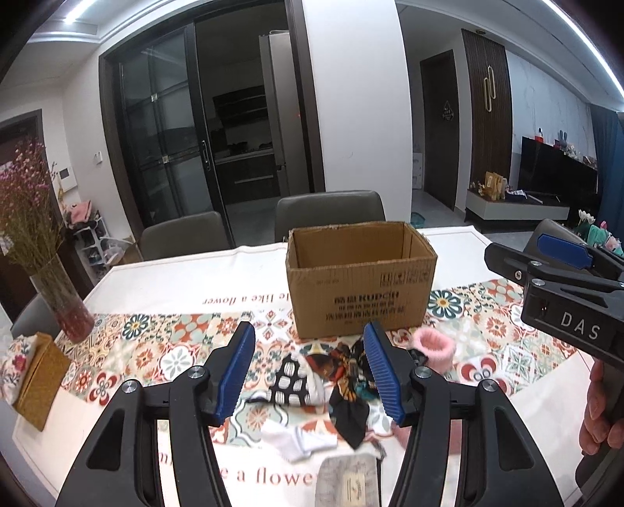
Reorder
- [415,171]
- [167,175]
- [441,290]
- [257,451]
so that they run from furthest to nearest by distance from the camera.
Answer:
[415,171]
[167,175]
[441,290]
[257,451]

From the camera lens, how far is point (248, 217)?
119.40 inches

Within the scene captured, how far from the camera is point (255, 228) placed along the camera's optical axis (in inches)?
106.03

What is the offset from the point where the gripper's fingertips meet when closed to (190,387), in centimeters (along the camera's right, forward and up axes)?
(-4.1, -6.3, -0.7)

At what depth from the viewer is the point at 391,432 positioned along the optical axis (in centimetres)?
25.5

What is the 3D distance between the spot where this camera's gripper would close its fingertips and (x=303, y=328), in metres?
0.276

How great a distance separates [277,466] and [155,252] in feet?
2.729

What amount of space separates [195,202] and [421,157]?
3.186 meters

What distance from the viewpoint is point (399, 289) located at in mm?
351

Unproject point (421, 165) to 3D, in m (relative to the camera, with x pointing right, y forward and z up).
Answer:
(1.716, 3.175, 1.540)

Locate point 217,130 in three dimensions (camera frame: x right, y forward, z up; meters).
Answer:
(-1.422, 3.085, 2.073)

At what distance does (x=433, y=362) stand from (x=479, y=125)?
269.7cm

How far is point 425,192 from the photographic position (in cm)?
327.3

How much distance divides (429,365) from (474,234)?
583 millimetres

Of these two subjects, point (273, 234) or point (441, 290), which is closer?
point (441, 290)

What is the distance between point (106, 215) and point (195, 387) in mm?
2209

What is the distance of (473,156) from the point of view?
6.346ft

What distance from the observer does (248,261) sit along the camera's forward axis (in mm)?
675

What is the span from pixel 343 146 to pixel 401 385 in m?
1.464

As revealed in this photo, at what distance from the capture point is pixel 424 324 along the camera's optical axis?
40.7cm

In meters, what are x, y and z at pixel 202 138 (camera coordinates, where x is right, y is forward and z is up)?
(-0.705, 1.313, 0.840)

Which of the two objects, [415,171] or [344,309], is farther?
[415,171]

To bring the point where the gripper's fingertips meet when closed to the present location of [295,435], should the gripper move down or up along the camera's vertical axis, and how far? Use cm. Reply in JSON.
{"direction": "down", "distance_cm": 18.3}

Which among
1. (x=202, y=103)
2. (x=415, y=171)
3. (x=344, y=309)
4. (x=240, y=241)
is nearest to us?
(x=344, y=309)

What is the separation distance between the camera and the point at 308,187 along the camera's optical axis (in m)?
1.591

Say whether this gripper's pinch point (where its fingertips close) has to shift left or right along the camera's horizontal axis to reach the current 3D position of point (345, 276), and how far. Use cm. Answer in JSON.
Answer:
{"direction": "right", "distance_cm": 5.1}

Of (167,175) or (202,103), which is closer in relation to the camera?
(202,103)
